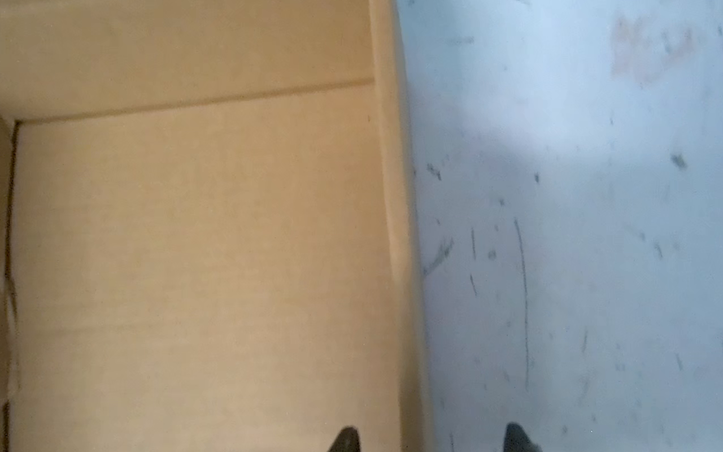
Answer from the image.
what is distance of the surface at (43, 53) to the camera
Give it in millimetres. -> 128 millimetres
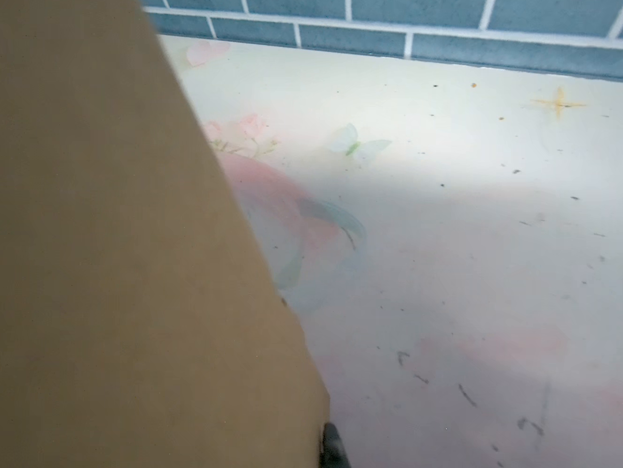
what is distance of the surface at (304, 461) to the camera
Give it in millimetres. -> 75 millimetres
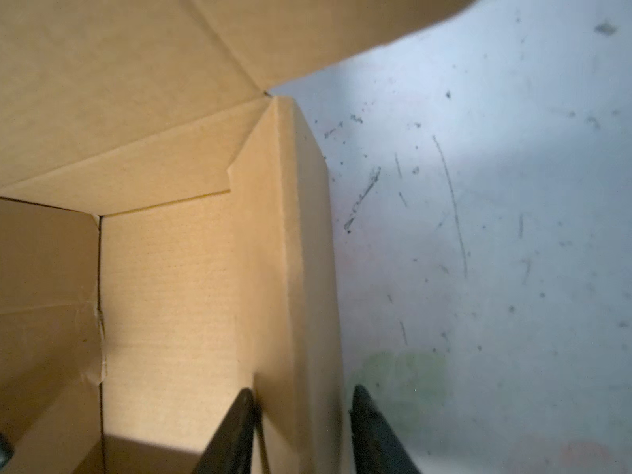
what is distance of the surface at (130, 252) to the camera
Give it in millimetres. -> 147 millimetres
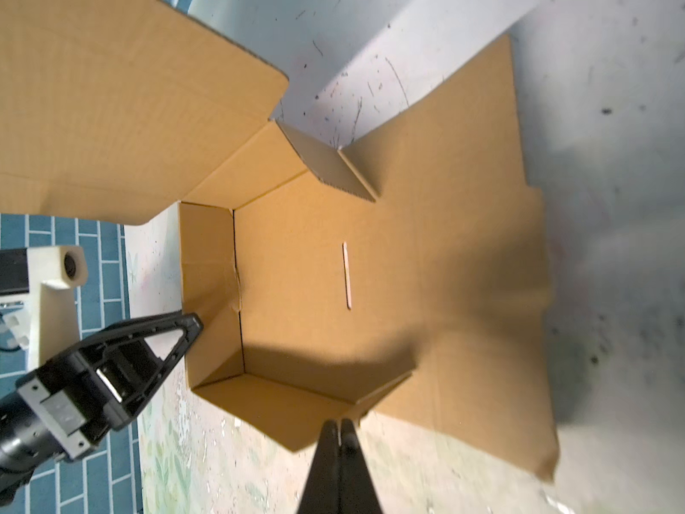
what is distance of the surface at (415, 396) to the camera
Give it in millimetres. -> 148 millimetres
